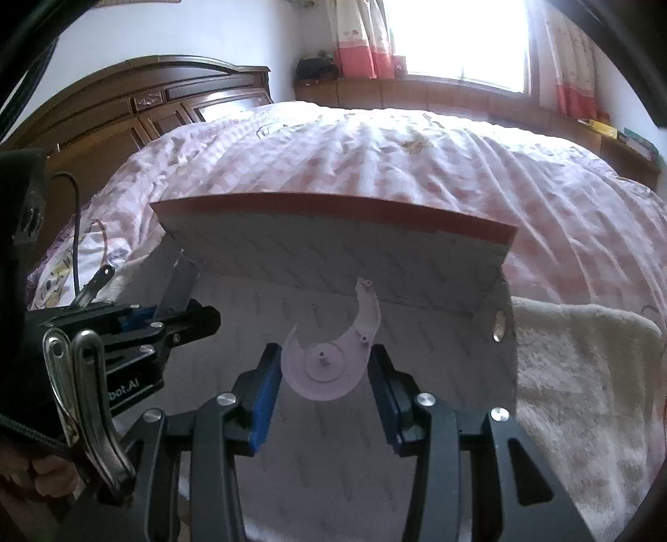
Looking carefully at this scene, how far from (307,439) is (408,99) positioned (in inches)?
89.93

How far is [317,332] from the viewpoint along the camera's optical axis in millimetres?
182

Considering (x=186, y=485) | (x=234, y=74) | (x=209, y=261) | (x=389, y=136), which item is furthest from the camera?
(x=234, y=74)

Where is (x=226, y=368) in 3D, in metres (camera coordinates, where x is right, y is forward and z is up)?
(-0.071, 0.174, -0.062)

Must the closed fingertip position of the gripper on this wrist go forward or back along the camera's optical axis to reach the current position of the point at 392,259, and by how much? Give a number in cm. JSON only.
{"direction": "forward", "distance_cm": 2.3}

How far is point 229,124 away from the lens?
26.27 inches

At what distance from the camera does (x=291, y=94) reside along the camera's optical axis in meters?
1.774

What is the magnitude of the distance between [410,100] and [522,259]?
2104 mm

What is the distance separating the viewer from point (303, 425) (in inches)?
5.53

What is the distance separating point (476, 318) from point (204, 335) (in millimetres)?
180

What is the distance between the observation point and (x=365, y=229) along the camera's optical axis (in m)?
0.140

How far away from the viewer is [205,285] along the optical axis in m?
0.234

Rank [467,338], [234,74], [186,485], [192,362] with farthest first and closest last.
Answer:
1. [234,74]
2. [192,362]
3. [467,338]
4. [186,485]

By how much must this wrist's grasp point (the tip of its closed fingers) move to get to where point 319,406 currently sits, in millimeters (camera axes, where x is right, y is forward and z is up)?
(-3, 18, -39)

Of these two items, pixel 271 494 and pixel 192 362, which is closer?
pixel 271 494

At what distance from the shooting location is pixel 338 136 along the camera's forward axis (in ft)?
1.246

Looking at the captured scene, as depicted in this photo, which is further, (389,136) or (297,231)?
(389,136)

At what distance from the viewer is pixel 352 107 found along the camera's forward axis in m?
1.805

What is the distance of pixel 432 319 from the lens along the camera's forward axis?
0.171m

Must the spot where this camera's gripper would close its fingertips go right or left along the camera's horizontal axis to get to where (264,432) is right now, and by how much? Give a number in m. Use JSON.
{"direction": "left", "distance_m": 0.020}

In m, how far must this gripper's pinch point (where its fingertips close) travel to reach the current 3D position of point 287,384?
0.049

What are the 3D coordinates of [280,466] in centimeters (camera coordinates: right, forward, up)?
(-2.5, 12.5, -10.9)

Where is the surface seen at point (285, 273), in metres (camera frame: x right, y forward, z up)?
(-0.029, 0.203, 0.010)

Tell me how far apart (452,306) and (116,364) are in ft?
0.644

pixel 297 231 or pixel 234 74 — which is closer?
pixel 297 231

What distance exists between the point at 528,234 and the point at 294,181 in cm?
29.5

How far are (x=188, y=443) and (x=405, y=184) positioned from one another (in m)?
0.309
